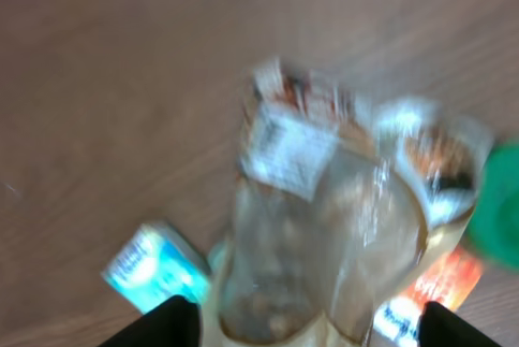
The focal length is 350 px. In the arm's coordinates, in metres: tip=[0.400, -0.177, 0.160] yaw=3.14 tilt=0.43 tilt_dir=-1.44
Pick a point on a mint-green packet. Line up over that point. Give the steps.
Mint-green packet: pixel (158, 269)
Going straight down, the gripper lands at: (314, 252)
Gap right in the image ≈ -0.108 m
Gap up in the image ≈ -0.022 m
Image right, in the arm's axes = (cos(yaw), sin(yaw)) = (cos(3.14), sin(3.14)) = (-1.000, 0.002)
Image up, in the arm's axes = (-sin(yaw), cos(yaw)) = (-0.002, -1.000)
Move = gap right × image right + gap up × image up = -0.108 × (-1.000, 0.002) + (-0.022) × (-0.002, -1.000) = (0.108, 0.022) m
New position = tip + move = (0.400, -0.177) + (0.108, 0.022) = (0.508, -0.155) m
Distance to move = √(0.108² + 0.022²) = 0.110 m
Lined up before moving (within 0.02 m)? 0.110 ≥ 0.02, so no
